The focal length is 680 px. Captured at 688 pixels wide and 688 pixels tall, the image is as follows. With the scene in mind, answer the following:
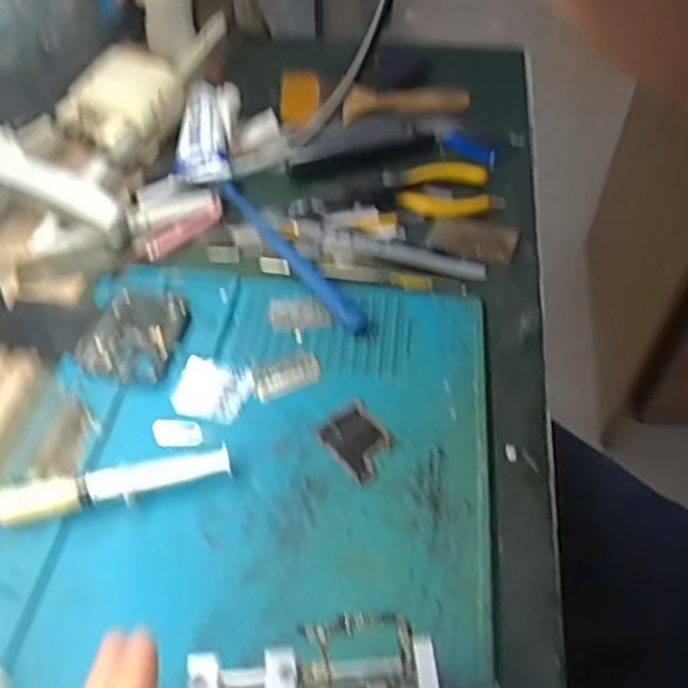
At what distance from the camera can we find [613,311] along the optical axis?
112.1 centimetres

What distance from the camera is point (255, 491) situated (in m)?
0.35

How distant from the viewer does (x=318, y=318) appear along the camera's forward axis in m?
0.43

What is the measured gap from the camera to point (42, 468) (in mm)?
358

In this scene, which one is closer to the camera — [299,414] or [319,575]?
[319,575]

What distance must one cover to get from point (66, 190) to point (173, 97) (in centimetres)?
14.2

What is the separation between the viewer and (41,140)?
1.729 ft

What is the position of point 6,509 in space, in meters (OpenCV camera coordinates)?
(-0.164, 0.080, 0.331)

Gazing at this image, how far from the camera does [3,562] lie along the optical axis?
0.32 metres

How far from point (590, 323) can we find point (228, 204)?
32.14 inches

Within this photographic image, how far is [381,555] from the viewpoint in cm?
32.9

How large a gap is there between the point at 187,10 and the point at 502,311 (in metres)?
0.43

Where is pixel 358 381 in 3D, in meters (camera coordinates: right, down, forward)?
(0.008, 0.022, 0.395)

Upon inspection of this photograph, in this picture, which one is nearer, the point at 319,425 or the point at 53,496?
the point at 53,496

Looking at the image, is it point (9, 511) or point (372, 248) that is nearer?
point (9, 511)

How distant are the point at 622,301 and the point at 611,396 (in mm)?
191

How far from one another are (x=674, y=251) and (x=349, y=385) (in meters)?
0.83

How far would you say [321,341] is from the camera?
0.41 metres

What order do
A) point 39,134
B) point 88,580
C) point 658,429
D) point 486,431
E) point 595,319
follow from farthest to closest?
point 658,429 > point 595,319 > point 39,134 > point 486,431 > point 88,580

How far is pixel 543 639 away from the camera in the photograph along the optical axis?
0.990 ft

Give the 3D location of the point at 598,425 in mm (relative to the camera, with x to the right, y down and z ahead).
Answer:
(458, 147, 1231)

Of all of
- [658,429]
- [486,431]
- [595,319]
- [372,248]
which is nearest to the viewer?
[486,431]

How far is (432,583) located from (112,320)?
9.65 inches
